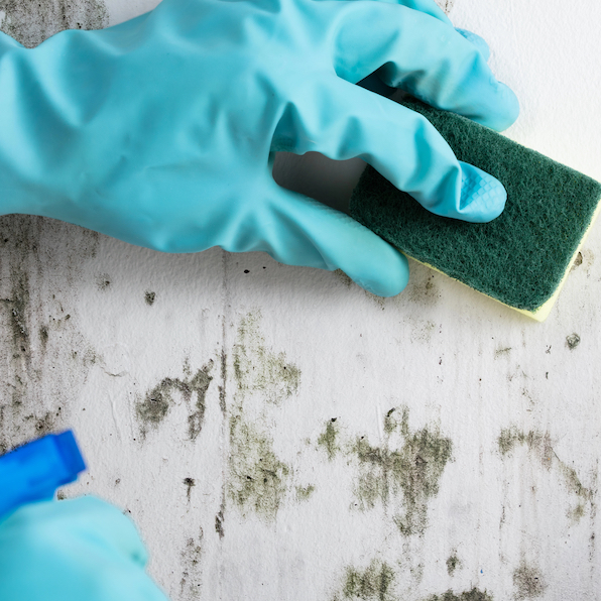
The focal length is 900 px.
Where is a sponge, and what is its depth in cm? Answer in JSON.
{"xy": [498, 243], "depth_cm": 34.8}
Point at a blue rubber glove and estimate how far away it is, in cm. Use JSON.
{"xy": [107, 120], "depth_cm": 30.8}
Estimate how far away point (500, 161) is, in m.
0.347
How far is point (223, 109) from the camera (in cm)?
31.0
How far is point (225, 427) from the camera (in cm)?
37.9
